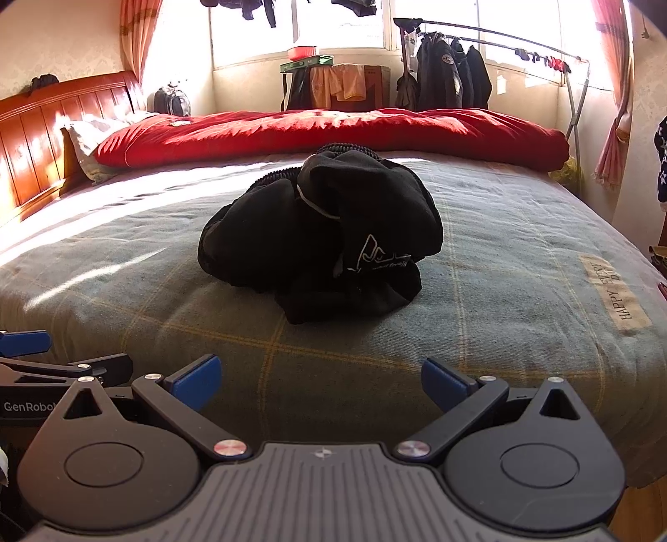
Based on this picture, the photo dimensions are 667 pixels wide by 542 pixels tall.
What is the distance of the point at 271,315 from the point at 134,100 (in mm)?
1906

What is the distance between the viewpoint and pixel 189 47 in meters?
1.85

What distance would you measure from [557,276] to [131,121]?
6.193ft

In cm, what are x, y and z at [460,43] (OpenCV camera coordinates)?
(100.7, -179.8, 159.5)

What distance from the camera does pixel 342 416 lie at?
23.1 centimetres

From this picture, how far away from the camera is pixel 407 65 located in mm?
1719

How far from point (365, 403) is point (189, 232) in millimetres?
365

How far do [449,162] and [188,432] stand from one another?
861 millimetres

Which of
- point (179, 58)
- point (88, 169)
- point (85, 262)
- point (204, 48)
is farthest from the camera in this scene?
point (204, 48)

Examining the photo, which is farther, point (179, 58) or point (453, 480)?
point (179, 58)

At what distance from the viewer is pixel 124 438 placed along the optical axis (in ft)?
0.17

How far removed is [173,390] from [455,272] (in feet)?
1.02

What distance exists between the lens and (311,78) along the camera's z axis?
172.2 centimetres

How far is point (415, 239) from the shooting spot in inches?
9.65

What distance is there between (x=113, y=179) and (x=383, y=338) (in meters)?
1.26

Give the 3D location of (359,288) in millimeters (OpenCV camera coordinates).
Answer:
(30, 1, 269)

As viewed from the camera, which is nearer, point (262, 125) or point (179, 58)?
point (262, 125)

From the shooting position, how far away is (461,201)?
1.618 feet

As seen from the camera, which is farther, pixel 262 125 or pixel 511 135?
pixel 262 125

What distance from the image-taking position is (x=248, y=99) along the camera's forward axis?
236.3 cm

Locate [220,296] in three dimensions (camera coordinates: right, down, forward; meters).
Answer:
(-0.106, 0.009, 0.307)

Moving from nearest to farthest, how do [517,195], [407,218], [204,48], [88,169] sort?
1. [407,218]
2. [517,195]
3. [88,169]
4. [204,48]

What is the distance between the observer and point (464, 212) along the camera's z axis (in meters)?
0.45
